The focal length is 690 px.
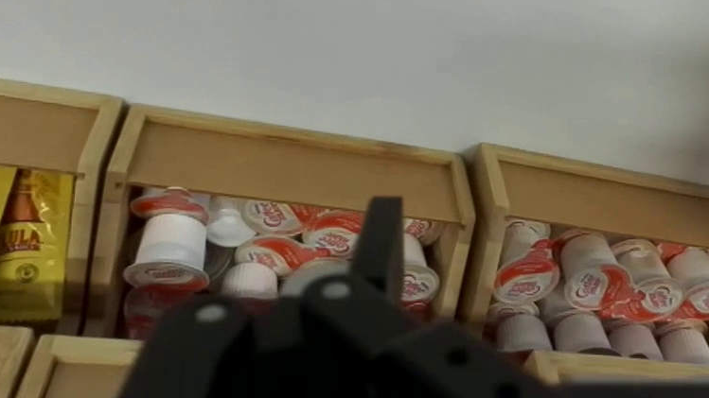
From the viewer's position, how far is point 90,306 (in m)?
0.33

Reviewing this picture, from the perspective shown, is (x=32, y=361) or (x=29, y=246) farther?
(x=29, y=246)

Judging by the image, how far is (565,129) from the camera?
0.35 meters

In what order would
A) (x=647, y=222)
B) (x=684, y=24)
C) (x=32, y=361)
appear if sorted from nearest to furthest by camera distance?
1. (x=32, y=361)
2. (x=684, y=24)
3. (x=647, y=222)

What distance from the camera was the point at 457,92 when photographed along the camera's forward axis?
0.34m

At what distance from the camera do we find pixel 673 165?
374 millimetres

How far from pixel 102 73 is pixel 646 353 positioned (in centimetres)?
30.5

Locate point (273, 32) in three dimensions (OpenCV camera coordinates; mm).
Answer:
(-36, -75, 316)

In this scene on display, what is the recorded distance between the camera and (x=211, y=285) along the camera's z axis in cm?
36.9

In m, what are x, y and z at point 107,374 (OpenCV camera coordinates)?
(-0.081, 0.058, 0.251)

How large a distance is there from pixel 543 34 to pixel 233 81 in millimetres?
148

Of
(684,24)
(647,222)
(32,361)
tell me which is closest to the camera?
(32,361)

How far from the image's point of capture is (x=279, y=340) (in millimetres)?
117

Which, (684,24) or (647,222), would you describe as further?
(647,222)

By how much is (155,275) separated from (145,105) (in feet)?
0.26

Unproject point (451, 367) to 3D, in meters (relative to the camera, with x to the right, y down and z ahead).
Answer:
(0.013, 0.022, 0.091)

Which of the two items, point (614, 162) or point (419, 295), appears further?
point (614, 162)

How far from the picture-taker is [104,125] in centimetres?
32.5

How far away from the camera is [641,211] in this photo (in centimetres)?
35.5

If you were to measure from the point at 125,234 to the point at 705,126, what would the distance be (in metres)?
0.30

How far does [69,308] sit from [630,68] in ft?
0.92

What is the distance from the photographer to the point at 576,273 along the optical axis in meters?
0.34
